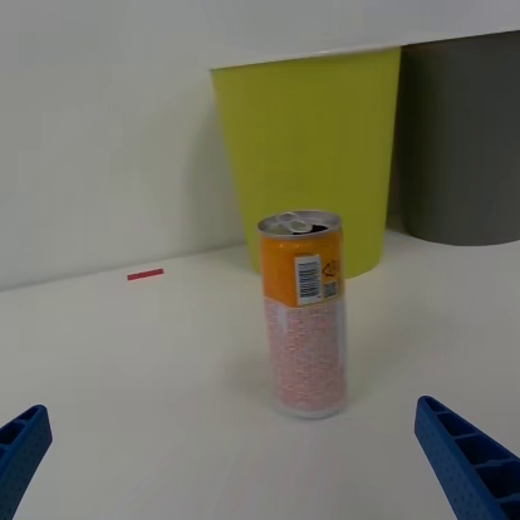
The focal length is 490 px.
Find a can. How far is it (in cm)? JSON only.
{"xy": [302, 265], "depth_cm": 28.9}
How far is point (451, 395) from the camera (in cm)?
33.9
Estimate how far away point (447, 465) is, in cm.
12.1
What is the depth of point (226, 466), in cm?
30.3
